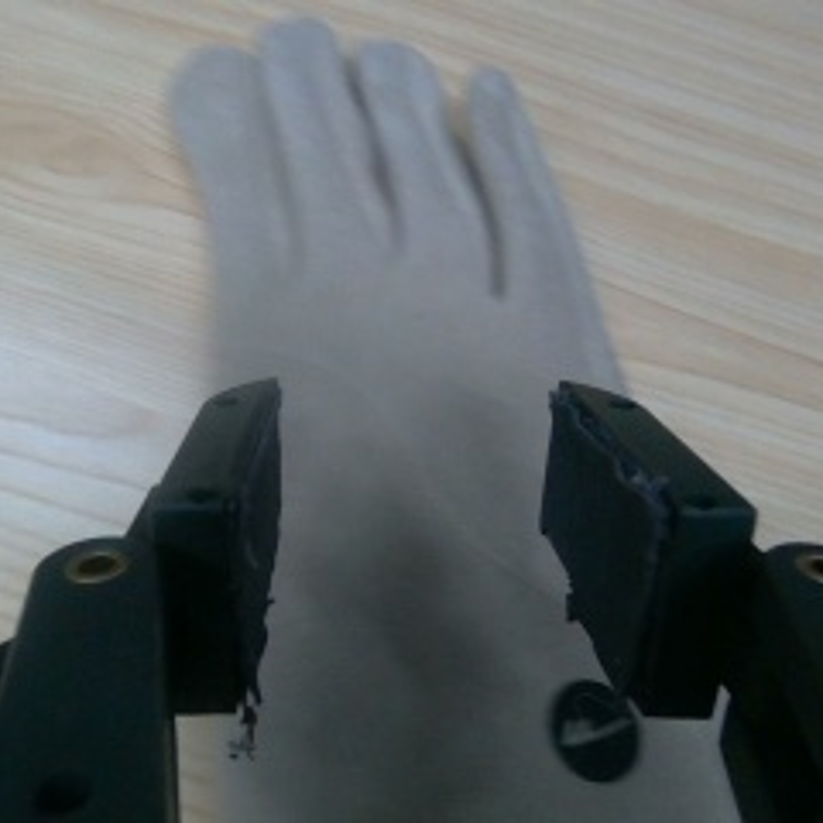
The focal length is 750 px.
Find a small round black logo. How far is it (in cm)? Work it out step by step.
Position in the image: (591, 718)
Edges: (594, 684), (594, 780)
Size in pixels = 780 − 684 = 96 px
Physical size ≈ 1.6 cm
Depth = focal length × physical size ÷ size in pixels = 750 × 1.6 ÷ 96 = 12.5 cm
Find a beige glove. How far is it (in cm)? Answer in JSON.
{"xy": [406, 300], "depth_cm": 15.2}
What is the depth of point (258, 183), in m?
0.165
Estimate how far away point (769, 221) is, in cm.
19.2
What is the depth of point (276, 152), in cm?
16.7
